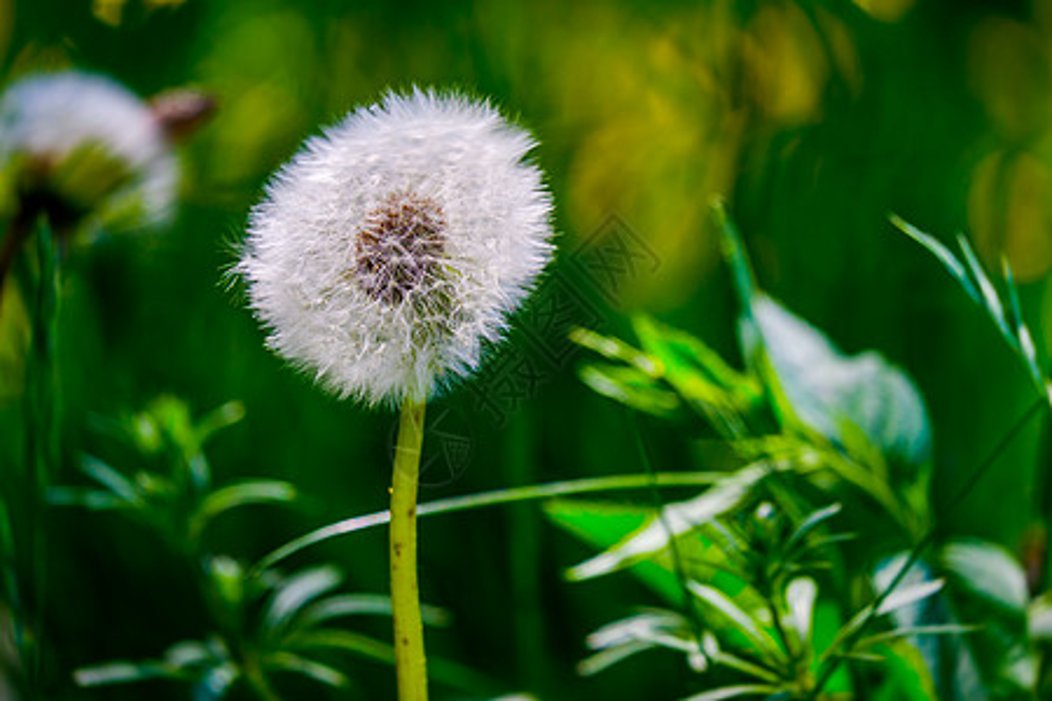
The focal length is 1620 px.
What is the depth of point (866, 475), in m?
0.29
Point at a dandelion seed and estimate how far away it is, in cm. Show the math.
Pixel: (398, 246)
Endpoints: (293, 363), (508, 125)
Apparent span = sqrt((508 - 293)**2 + (363 - 125)**2) = 321 px
Physical span ~ 4.3 cm
Depth = focal length * physical span / apparent span = 1620 * 4.3 / 321 = 21.7 cm
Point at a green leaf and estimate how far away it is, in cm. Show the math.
Pixel: (672, 524)
Endpoints: (571, 578), (765, 470)
Apparent span = sqrt((765 - 571)**2 + (578 - 470)**2) = 222 px
Physical span ~ 3.5 cm
Depth = focal length * physical span / apparent span = 1620 * 3.5 / 222 = 25.5 cm
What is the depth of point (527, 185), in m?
0.22
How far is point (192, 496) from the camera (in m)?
0.33
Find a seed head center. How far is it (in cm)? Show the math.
Pixel: (400, 248)
Endpoints: (384, 302), (417, 195)
Apparent span = sqrt((417 - 384)**2 + (302 - 195)**2) = 112 px
Physical span ~ 1.5 cm
Depth = focal length * physical span / apparent span = 1620 * 1.5 / 112 = 21.7 cm
